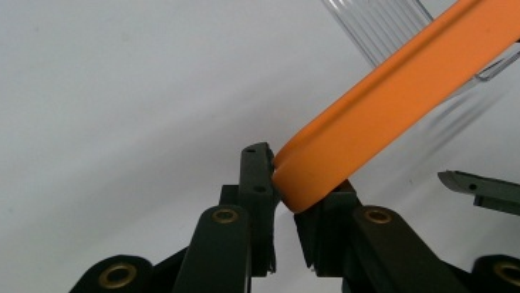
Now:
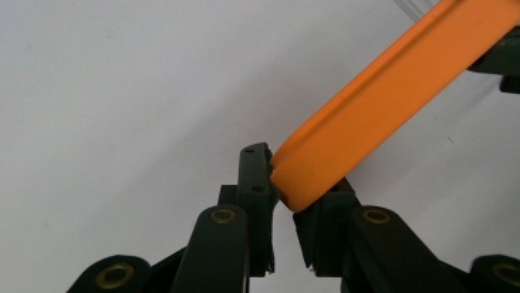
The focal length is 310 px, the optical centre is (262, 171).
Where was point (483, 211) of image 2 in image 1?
[436, 244]
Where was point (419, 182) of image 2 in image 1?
hidden
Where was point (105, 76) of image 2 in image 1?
[112, 73]
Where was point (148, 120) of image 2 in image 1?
[150, 121]
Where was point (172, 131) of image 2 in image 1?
[173, 136]
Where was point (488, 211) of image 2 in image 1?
[439, 244]
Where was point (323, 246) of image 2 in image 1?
on the gripper
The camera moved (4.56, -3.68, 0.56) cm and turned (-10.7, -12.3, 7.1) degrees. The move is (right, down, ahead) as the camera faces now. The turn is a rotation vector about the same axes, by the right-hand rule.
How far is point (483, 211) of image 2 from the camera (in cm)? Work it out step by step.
In image 1: (436, 244)
Lens distortion: small
Corrected for the turn = (436, 244) rotated by (10.7, 12.3, -7.1) degrees = (537, 162)
Disparity in x = 537 - 483 = 54 px
Pixels from centre = 537 - 262 = 275 px
Depth = (focal length × move right - pixels from centre × move ahead) / disparity = (310 × 4.56 - 275 × 0.56) / 54 = (1413.6 - 154) / 54 = 1259.6 / 54 = 23.3 cm
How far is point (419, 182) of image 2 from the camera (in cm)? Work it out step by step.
In image 1: hidden, so can't triangulate
Estimated depth ≈ 23.4 cm
